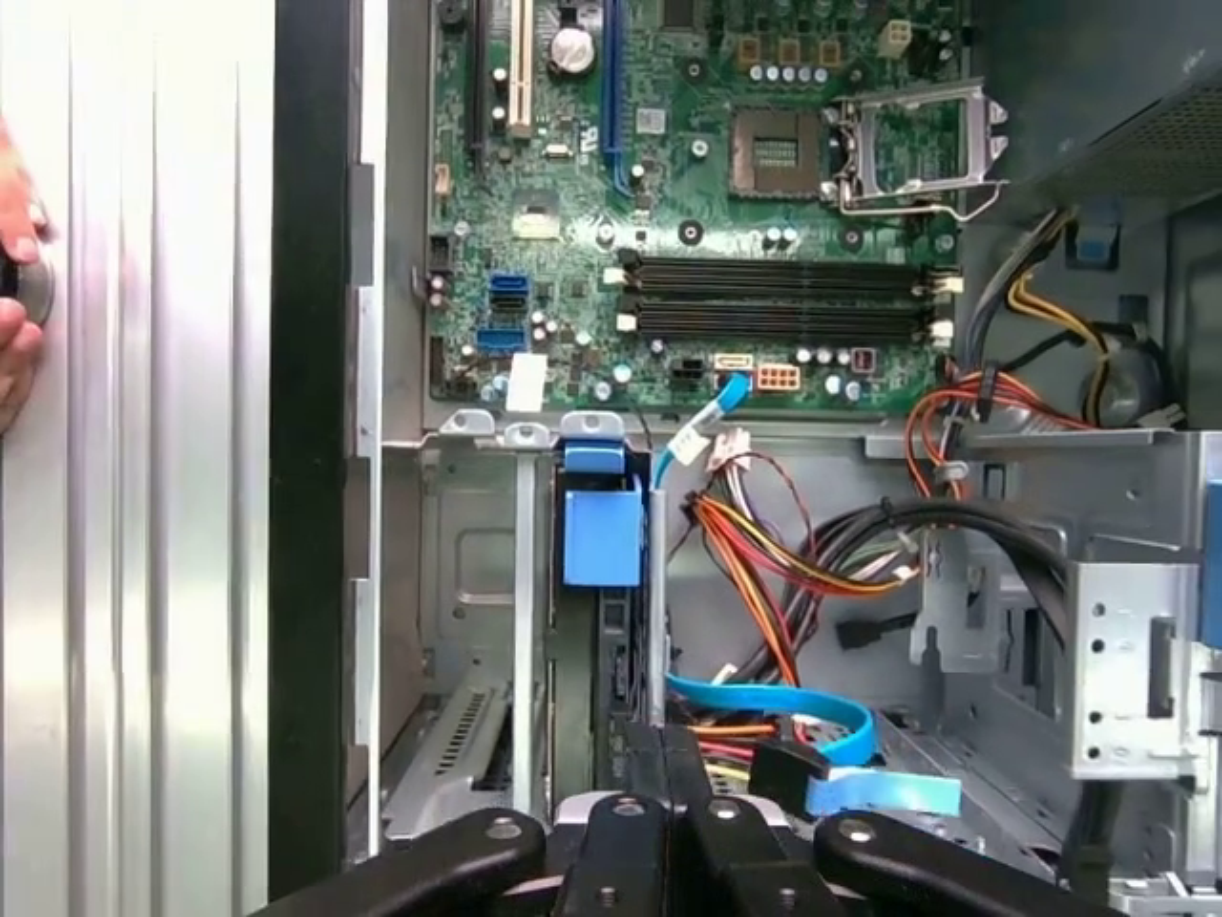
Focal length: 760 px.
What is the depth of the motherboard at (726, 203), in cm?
34.3
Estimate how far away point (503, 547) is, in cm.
36.6
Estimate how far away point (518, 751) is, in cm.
21.4
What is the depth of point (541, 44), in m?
0.34
